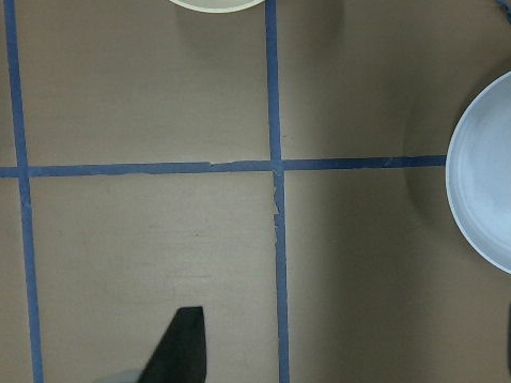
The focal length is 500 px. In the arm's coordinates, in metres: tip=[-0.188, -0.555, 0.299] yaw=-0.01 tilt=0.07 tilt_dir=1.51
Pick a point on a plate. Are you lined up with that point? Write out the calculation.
Plate: at (491, 137)
Spot straight below the gripper: (329, 185)
Error right in the image ≈ 0.150 m
Error up in the image ≈ 0.041 m
Image right, in the arm's axes = (cos(yaw), sin(yaw)) = (cos(-0.01), sin(-0.01)) = (1.000, -0.010)
Image up, in the arm's axes = (-sin(yaw), cos(yaw)) = (0.010, 1.000)
Move = error right × image right + error up × image up = 0.150 × (1.000, -0.010) + 0.041 × (0.010, 1.000) = (0.150, 0.040) m
Goal = tip + move = (-0.188, -0.555) + (0.150, 0.040) = (-0.038, -0.515) m
Length of the move = √(0.150² + 0.040²) = 0.155 m
Lined up (within 0.02 m)? 0.155 ≥ 0.02, so no
